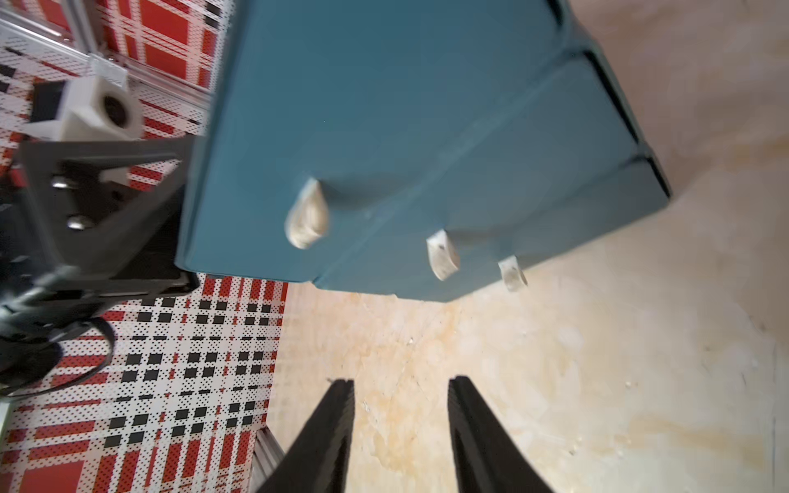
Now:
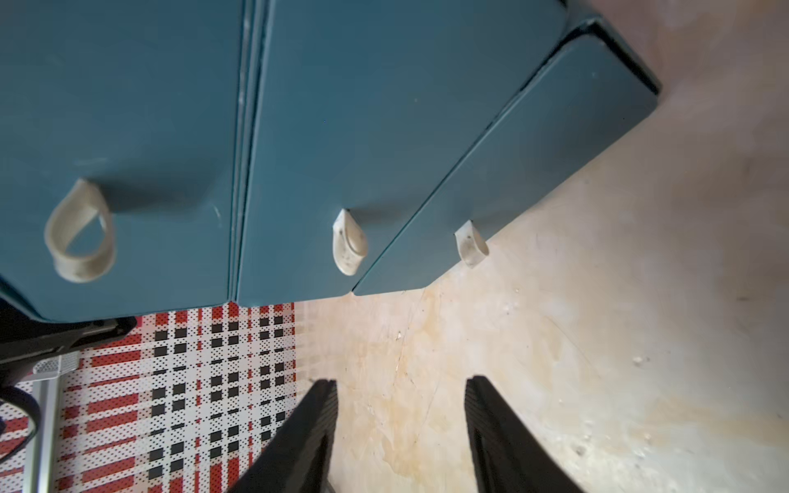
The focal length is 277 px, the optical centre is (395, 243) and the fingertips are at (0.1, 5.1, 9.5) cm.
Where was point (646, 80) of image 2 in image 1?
[659, 178]
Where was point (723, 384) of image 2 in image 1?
[689, 406]
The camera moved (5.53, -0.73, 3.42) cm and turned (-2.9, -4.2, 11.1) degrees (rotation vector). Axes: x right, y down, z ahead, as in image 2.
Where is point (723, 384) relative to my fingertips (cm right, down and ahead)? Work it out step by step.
Match in image 1: (689, 406)
Lens distortion: small, but non-square pixels can throw off triangulation
Depth: about 10.1 cm
Right of the camera: about 12.0 cm
Down from the camera: about 4.8 cm
From the fingertips = (right, down, depth) - fingertips = (12.0, 4.8, 10.1) - (0.1, 5.1, 9.5) = (11.9, -0.3, 0.6) cm
Is that point where the fingertips would close? no
